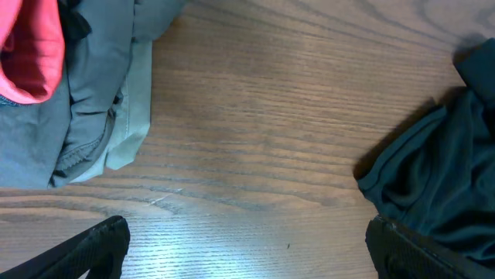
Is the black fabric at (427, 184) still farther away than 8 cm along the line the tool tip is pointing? yes
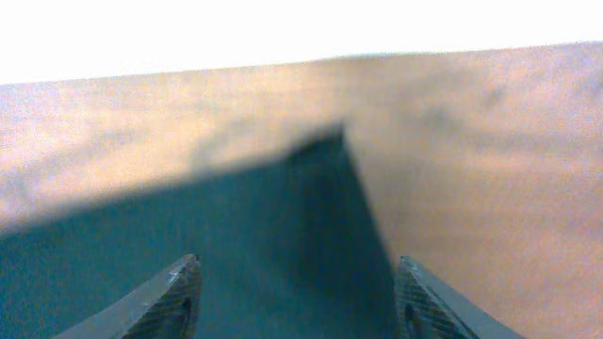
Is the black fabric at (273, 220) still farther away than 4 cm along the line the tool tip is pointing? yes
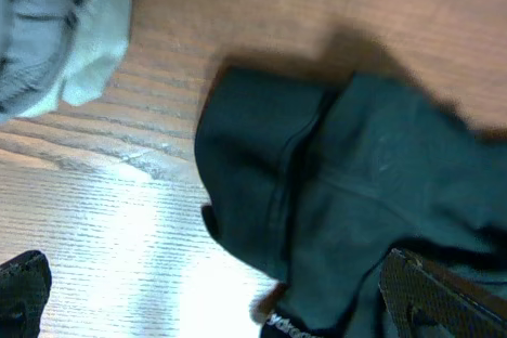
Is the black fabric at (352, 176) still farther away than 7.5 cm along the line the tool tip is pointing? yes
